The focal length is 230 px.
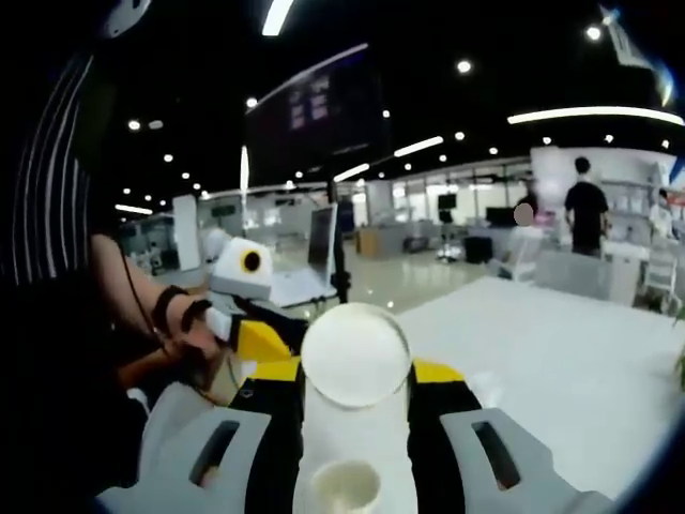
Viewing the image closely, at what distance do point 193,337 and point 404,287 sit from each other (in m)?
3.401

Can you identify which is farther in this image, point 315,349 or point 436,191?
point 436,191

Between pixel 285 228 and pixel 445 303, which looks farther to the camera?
pixel 285 228

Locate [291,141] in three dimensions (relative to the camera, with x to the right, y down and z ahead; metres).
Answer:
(-0.191, -0.367, 0.616)

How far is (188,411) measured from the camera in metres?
0.212

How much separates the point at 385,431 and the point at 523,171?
5.628m

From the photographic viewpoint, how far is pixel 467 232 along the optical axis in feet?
14.973

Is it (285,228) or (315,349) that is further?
(285,228)

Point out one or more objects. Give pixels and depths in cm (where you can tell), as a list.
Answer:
- open cup [346, 487]
- patterned cup [355, 360]: 9.5 cm
- table [557, 364]

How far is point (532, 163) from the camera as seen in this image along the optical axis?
3.357 meters

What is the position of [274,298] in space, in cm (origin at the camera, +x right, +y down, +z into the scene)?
(-22.8, 10.8, 62.6)

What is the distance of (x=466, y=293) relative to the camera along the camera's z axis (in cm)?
89.0

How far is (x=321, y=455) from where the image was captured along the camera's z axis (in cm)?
26.1

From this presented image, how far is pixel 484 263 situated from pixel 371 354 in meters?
4.483

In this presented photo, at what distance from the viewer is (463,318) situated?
68.0cm

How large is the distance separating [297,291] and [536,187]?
321.5cm

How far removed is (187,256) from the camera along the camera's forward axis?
4.980 metres

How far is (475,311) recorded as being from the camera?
0.719 meters
